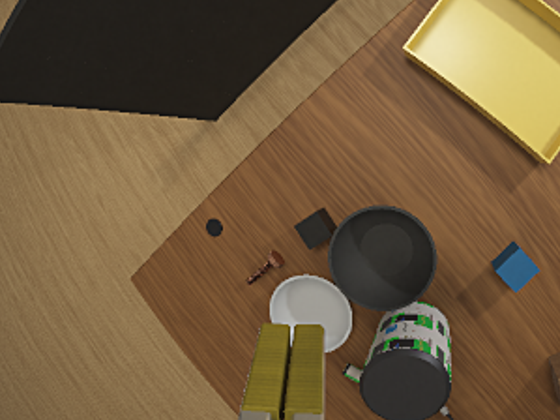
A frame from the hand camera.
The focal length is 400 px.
Tell me which of the surface at (525, 248) and the bolt seen at (266, 267) sits nearer to the lens.
the surface at (525, 248)
For this image, is the block seen at (315, 227) less than 30 inches away from the camera?
yes
How much distance lies between the bolt seen at (266, 267) and the can seen at (409, 364), point to point?
7.4 inches
What's the as-the-crow-flies distance from the coin seen at (214, 227) to the surface at (525, 248)?
12.9 inches
Report the depth value at the surface at (332, 334).
16.2 inches
please estimate depth for the coin seen at (214, 227)
17.8 inches
does the can seen at (409, 364) sit closer to the lens than the bowl seen at (383, 257) does
yes
